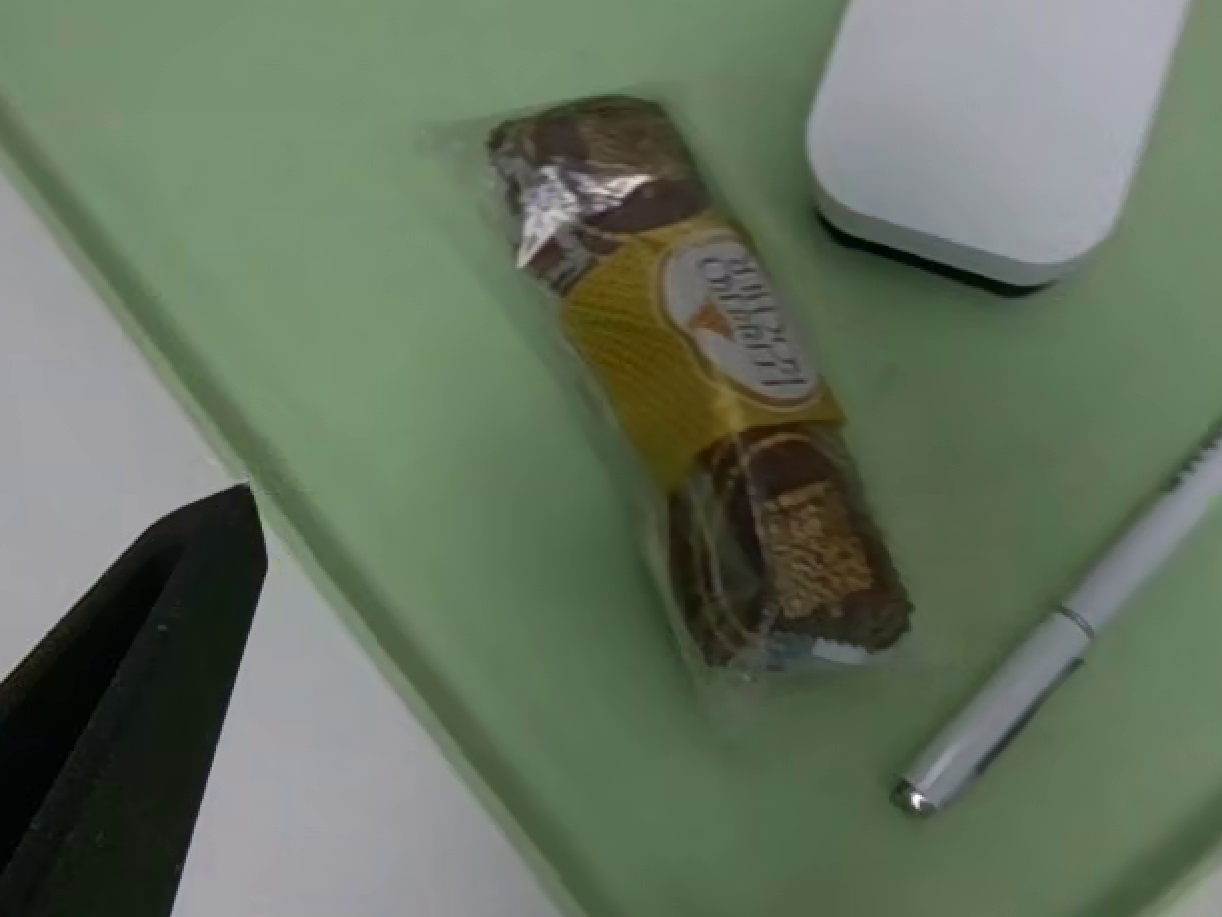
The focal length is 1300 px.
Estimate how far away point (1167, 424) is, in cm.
25.5
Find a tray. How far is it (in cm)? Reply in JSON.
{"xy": [210, 32], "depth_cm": 28.5}
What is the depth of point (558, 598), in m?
0.26
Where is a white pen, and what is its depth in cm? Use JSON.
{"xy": [1045, 658], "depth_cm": 24.1}
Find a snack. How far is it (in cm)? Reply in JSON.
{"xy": [787, 598], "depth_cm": 22.1}
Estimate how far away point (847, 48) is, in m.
0.24
